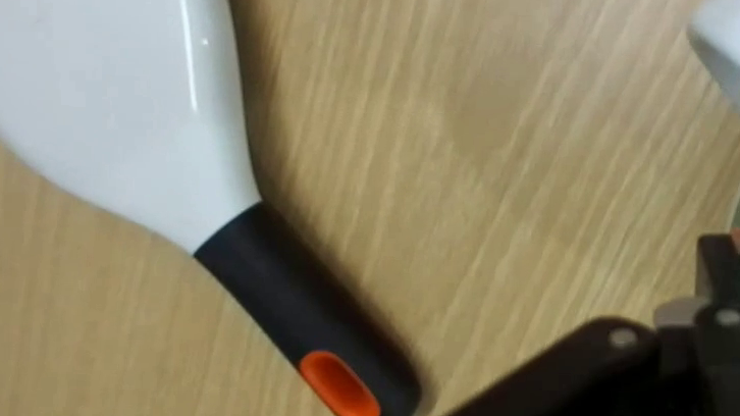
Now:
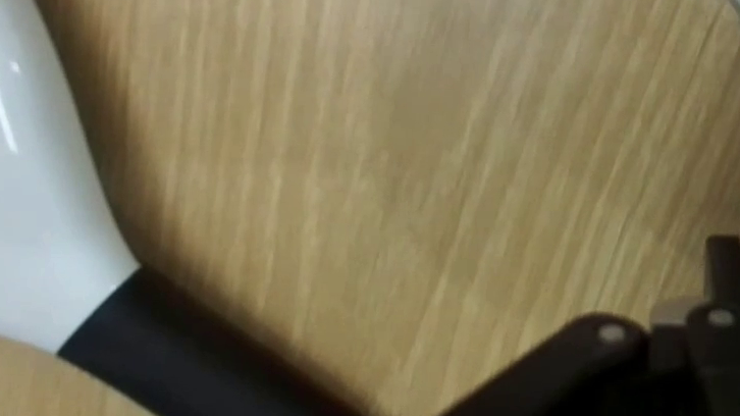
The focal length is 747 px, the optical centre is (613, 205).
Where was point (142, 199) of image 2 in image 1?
[274, 150]
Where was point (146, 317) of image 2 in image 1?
[257, 239]
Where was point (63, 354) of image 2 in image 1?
[197, 256]
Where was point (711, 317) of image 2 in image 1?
on the gripper
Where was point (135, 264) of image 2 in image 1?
[257, 197]
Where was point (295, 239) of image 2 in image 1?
[377, 200]
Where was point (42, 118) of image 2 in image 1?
[214, 77]
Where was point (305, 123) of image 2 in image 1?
[398, 109]
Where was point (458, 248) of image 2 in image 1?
[498, 228]
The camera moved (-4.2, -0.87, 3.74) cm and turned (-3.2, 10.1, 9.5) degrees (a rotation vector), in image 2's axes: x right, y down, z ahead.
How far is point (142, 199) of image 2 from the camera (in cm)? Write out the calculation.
Match in image 1: (274, 150)
Lens distortion: small
With the camera's turn undone = (274, 150) rotated by (3.2, -10.1, -9.5) degrees = (89, 175)
Parallax in x = 89 − 142 = -53 px
Pixels from centre = 89 − 613 = -524 px
Depth = (focal length × move right − pixels from centre × move ahead) ÷ parallax = (747 × (-4.2) − (-524) × 3.74) ÷ (-53) = (-3137.4 − (-1959.76)) ÷ (-53) = -1177.64 ÷ (-53) = 22.2 cm
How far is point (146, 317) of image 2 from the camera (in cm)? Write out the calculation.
Match in image 1: (257, 239)
Lens distortion: small
With the camera's turn undone = (257, 239) rotated by (3.2, -10.1, -9.5) degrees = (89, 275)
Parallax in x = 89 − 146 = -57 px
Pixels from centre = 89 − 613 = -524 px
Depth = (focal length × move right − pixels from centre × move ahead) ÷ parallax = (747 × (-4.2) − (-524) × 3.74) ÷ (-57) = (-3137.4 − (-1959.76)) ÷ (-57) = -1177.64 ÷ (-57) = 20.7 cm
